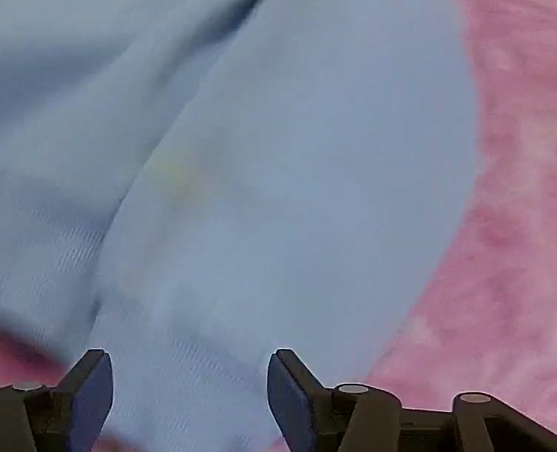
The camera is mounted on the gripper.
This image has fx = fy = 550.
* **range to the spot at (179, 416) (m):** 0.220
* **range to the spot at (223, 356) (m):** 0.229
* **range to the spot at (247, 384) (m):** 0.230
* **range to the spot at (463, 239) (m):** 0.294
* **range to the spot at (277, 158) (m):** 0.264
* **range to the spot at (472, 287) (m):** 0.285
